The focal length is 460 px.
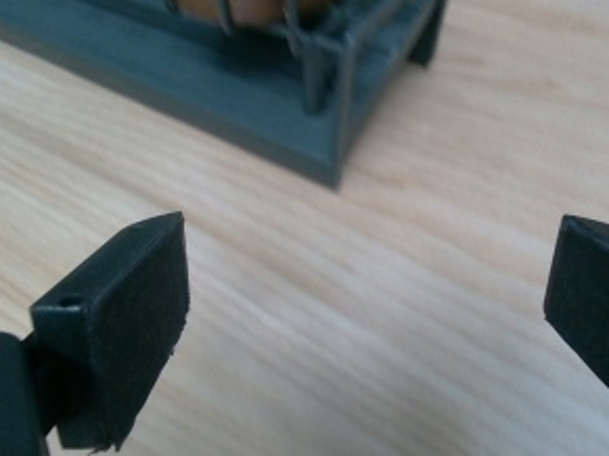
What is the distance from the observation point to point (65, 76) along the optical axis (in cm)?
21.8

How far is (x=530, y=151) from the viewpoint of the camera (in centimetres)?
17.9

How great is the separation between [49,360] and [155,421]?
6.9 centimetres

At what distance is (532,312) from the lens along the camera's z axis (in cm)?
13.8

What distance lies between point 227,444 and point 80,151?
0.130 meters

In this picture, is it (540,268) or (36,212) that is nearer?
(540,268)

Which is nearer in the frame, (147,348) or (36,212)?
(147,348)

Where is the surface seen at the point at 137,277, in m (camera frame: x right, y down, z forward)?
(-0.026, 0.008, 0.071)

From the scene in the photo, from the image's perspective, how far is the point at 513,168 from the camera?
0.572 feet

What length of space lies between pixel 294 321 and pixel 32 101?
0.528 feet

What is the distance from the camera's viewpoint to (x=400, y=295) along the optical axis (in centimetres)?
14.3

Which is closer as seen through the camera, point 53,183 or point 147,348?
point 147,348

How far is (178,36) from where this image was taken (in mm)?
198

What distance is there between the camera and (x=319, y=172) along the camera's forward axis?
16.6 cm

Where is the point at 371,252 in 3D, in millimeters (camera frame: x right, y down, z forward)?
(23, 8, 153)

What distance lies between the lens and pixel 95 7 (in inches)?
8.54

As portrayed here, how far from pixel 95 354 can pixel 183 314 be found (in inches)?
1.11

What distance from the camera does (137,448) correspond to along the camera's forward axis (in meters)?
0.119

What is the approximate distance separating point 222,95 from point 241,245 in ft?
0.211

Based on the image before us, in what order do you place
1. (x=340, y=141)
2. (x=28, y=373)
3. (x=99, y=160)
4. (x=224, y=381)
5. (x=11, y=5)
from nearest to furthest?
1. (x=28, y=373)
2. (x=224, y=381)
3. (x=340, y=141)
4. (x=99, y=160)
5. (x=11, y=5)

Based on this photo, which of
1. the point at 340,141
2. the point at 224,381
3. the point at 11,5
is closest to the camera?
the point at 224,381

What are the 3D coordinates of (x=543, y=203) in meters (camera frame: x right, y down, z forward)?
(0.088, -0.009, 0.163)

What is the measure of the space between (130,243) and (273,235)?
0.271 ft
